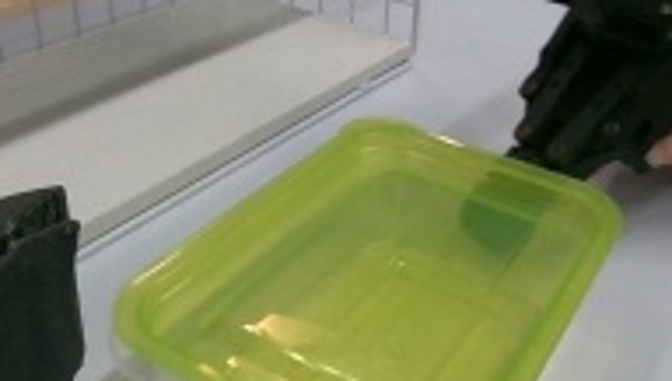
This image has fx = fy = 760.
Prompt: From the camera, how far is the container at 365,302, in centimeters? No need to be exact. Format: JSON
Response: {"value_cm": 29}

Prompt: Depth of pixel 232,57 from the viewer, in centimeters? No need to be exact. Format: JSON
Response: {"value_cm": 44}

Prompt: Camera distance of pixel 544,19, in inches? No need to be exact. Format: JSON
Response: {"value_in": 22}

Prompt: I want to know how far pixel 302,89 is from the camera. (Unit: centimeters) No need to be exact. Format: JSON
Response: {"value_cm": 41}

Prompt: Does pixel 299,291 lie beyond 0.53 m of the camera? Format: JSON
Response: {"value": false}

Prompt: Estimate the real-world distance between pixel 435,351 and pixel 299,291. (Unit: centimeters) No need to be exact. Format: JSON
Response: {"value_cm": 6}

